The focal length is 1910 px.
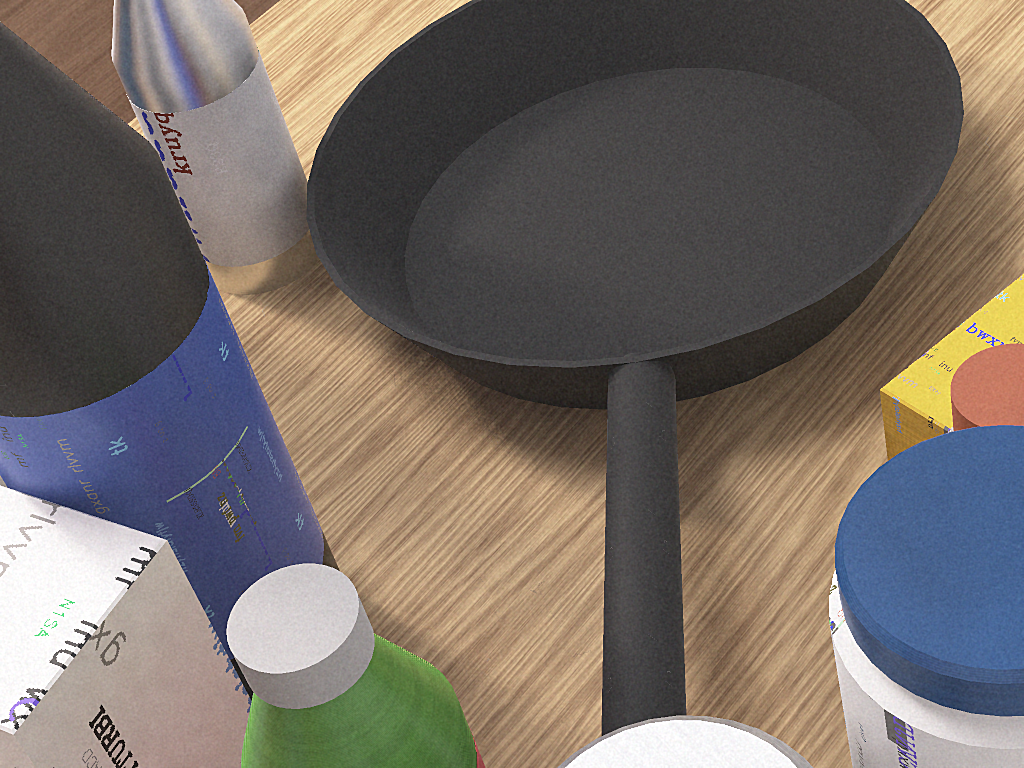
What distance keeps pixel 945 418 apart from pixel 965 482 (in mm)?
170

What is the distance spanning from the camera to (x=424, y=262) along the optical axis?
2.394 feet

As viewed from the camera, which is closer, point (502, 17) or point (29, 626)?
point (29, 626)

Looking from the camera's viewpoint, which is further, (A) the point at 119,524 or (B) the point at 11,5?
(B) the point at 11,5

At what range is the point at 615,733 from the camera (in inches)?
16.99

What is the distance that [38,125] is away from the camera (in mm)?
456

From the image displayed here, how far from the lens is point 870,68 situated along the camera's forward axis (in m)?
0.726

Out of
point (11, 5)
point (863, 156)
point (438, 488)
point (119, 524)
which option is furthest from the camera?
point (11, 5)

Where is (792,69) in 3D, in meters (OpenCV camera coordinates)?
(0.111, -0.125, 0.758)

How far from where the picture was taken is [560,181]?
0.747 m

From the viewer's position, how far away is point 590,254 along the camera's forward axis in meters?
0.712

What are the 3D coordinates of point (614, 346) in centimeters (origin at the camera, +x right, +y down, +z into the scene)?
(3.6, -1.3, 67.4)

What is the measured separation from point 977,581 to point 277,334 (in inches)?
15.23

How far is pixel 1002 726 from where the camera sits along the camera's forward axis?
0.384m

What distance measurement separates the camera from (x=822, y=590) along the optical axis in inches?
23.01

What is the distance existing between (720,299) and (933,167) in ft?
0.284

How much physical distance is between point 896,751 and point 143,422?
212mm
